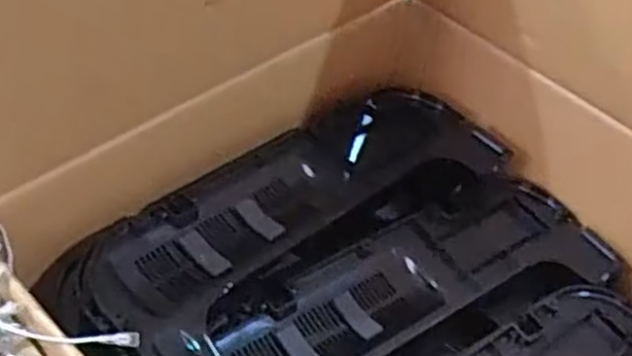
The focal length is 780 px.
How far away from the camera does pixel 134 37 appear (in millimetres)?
648

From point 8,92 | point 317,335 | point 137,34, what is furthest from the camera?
point 317,335

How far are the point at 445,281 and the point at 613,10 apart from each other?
31.1cm

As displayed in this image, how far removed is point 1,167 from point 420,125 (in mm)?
457

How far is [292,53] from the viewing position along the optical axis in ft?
2.745

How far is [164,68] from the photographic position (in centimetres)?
69.9

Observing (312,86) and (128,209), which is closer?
(128,209)

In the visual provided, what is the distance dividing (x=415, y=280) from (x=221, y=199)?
21.2 cm

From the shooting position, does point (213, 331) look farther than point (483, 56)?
No

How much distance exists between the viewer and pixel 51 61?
1.942 feet

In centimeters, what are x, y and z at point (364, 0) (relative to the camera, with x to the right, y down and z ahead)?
(5.4, -19.8, 86.7)

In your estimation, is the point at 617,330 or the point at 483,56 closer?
the point at 617,330

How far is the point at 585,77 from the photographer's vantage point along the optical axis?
813 mm

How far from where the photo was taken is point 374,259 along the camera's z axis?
789 mm

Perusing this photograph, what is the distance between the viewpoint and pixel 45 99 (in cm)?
60.8

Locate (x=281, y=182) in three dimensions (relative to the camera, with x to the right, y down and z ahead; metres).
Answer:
(-0.035, 0.004, 0.793)

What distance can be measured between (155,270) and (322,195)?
0.610 feet

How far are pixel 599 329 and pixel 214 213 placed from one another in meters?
0.410

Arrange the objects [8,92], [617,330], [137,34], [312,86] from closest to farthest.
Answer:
[8,92]
[137,34]
[617,330]
[312,86]

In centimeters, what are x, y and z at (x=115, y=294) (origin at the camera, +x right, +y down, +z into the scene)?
(-17.6, 10.2, 67.6)

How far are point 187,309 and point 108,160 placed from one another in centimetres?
15.4

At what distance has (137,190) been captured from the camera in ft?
2.487

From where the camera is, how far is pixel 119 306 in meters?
0.668
